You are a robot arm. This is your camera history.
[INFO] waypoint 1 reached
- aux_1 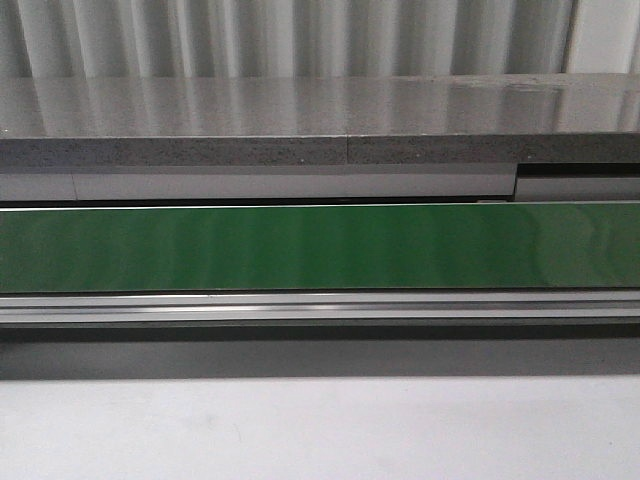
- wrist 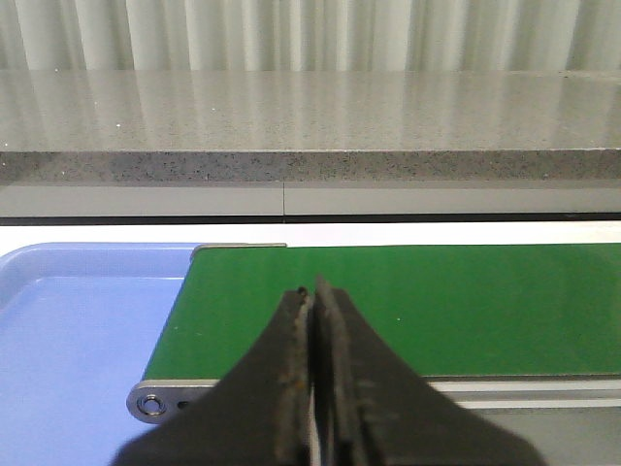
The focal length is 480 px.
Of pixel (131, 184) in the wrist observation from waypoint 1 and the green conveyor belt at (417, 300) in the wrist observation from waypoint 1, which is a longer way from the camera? Pixel (131, 184) in the wrist observation from waypoint 1
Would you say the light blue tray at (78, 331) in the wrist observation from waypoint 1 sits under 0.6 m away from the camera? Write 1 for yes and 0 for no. 1
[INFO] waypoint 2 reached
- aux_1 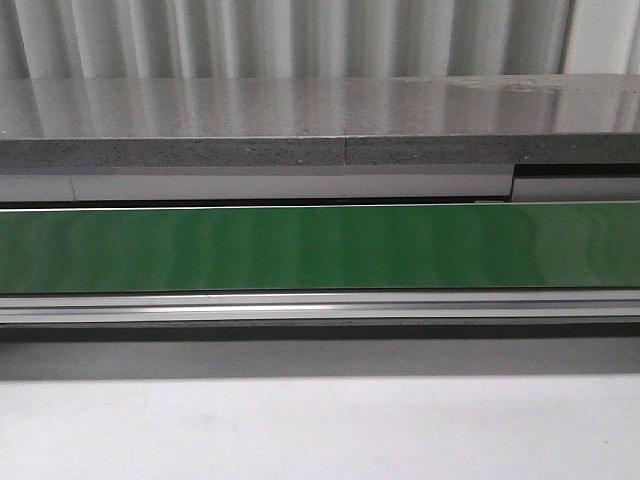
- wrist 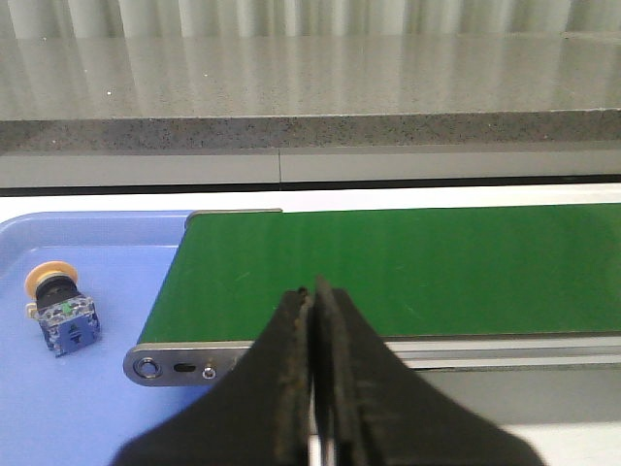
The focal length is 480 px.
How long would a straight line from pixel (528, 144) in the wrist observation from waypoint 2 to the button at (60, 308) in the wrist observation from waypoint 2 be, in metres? 0.501 m
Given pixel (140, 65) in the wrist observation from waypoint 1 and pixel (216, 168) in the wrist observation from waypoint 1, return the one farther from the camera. Pixel (140, 65) in the wrist observation from waypoint 1
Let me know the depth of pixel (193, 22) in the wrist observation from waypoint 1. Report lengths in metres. 0.955 m
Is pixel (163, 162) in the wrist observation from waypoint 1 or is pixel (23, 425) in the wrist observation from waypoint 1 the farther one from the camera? Pixel (163, 162) in the wrist observation from waypoint 1
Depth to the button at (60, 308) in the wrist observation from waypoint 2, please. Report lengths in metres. 0.346 m
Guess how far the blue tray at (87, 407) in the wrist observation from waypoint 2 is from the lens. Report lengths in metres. 0.309 m
